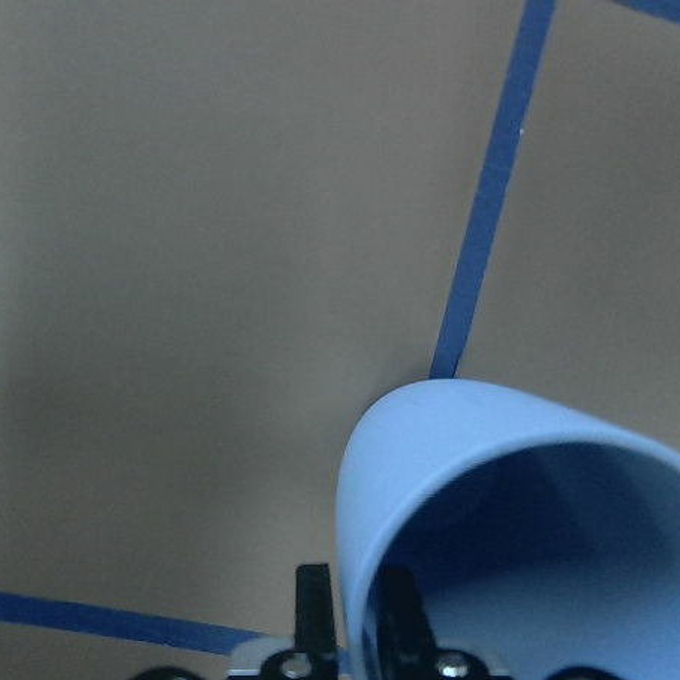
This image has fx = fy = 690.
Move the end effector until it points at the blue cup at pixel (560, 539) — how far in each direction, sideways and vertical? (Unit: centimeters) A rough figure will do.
6 cm to the right and 0 cm up, roughly.
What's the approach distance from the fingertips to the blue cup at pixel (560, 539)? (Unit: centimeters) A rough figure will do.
4 cm from the fingertips.
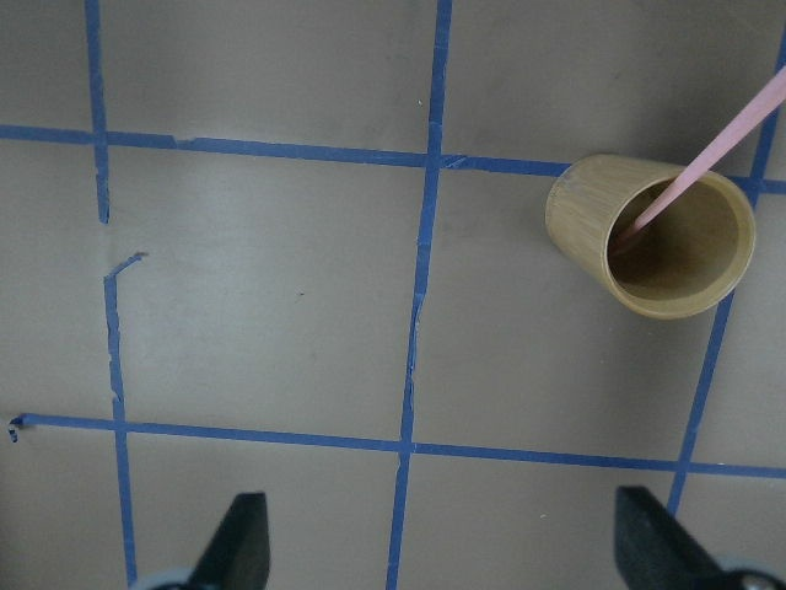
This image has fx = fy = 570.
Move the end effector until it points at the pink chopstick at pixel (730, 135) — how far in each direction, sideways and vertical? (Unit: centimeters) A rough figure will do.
13 cm to the right and 12 cm up, roughly.
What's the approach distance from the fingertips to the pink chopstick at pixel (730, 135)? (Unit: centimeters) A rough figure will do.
10 cm from the fingertips.
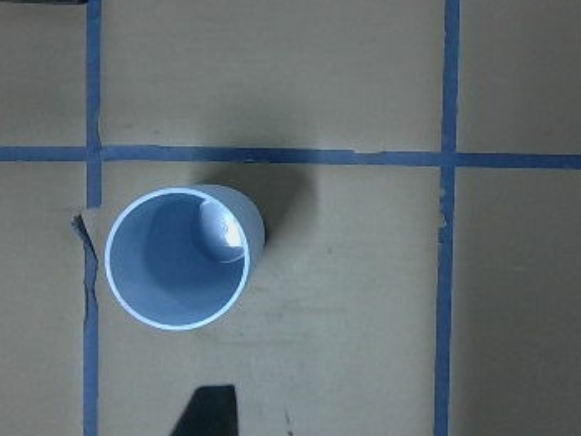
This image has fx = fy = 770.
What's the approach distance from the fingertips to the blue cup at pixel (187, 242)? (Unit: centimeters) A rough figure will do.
36 cm from the fingertips.
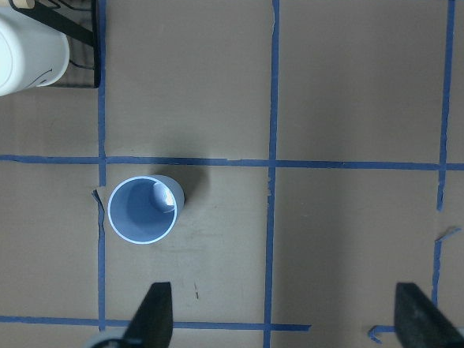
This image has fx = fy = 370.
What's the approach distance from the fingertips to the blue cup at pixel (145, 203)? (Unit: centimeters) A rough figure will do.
35 cm from the fingertips.
